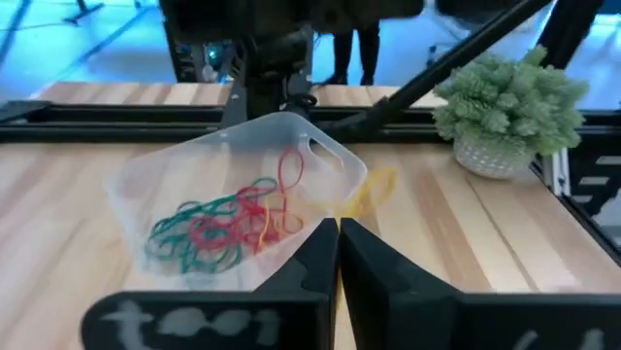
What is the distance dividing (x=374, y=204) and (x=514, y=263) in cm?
14.9

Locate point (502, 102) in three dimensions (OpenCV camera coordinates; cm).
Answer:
(19.3, -7.7, 31.7)

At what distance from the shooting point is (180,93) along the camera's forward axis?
1.783 ft

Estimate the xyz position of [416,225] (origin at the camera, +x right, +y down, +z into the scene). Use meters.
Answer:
(0.112, 0.050, 0.339)

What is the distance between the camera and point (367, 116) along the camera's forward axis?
1.390ft

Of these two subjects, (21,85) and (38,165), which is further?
(21,85)

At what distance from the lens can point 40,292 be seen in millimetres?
266

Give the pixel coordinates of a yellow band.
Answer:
(374,185)

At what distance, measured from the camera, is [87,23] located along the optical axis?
3241 mm

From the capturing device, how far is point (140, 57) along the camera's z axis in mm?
2665

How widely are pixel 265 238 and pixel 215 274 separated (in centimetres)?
5.8

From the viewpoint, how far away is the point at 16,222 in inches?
12.63

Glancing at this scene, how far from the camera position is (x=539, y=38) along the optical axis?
36.8 cm

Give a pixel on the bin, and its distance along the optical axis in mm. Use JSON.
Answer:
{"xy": [244, 195], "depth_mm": 359}

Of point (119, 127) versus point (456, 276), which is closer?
point (456, 276)

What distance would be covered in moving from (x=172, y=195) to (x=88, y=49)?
125.84 inches

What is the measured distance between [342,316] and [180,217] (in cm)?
18.8

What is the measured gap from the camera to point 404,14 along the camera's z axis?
0.159 metres

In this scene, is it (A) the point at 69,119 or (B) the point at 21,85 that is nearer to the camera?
(A) the point at 69,119
